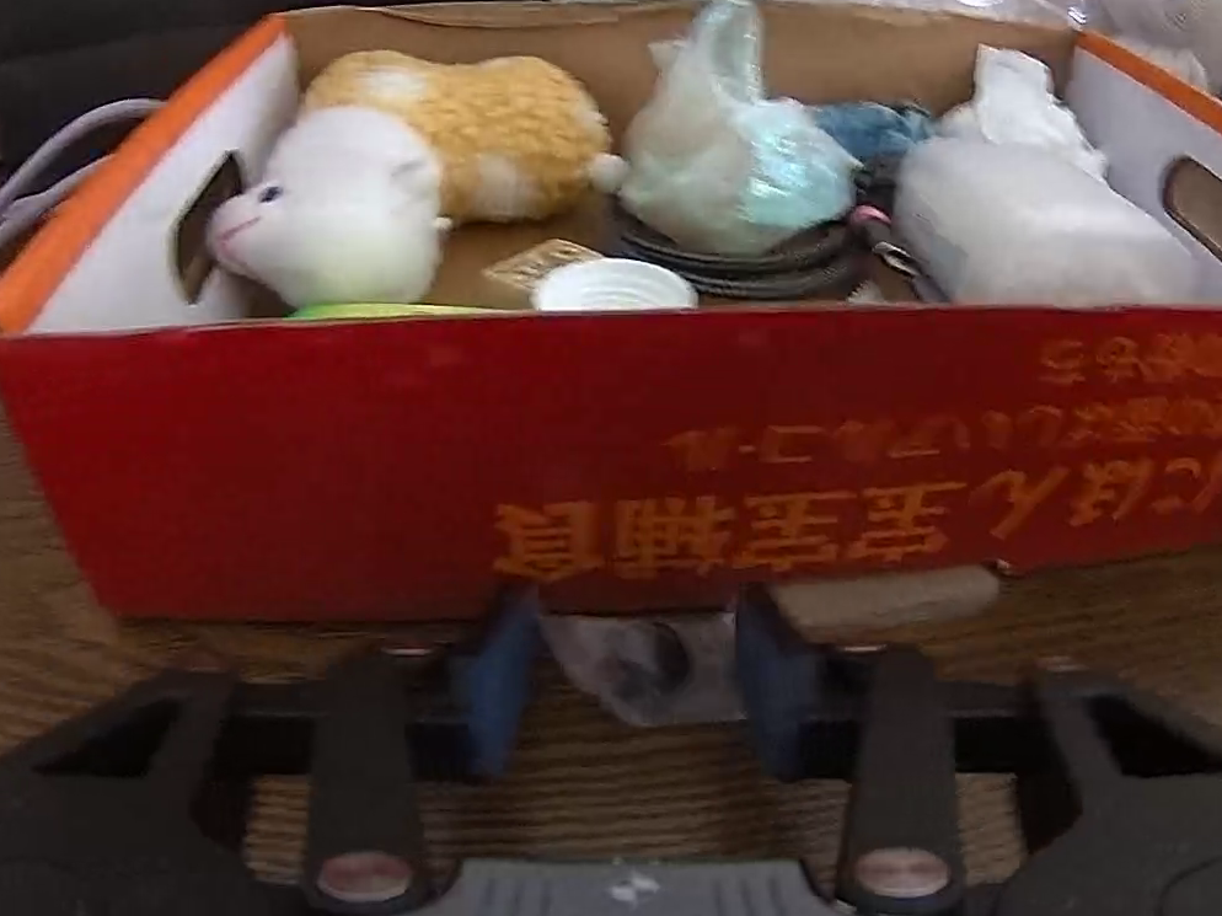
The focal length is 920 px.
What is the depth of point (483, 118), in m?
0.273
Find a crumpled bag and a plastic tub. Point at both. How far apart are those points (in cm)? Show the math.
Crumpled bag: at (728, 149), depth ≈ 25.0 cm
Plastic tub: at (1023, 223), depth ≈ 23.1 cm
Gap across the image ≈ 8.2 cm
Depth gap = 25.0 - 23.1 = 1.9 cm
Distance = √(gap across the image² + depth gap²) = √(8.2² + 1.9²) = 8.4 cm
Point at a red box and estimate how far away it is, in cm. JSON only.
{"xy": [593, 469], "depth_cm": 14.2}
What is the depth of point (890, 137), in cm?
29.5
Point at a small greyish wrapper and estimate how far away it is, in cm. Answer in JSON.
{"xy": [642, 659], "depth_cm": 15.8}
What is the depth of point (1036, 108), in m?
0.312
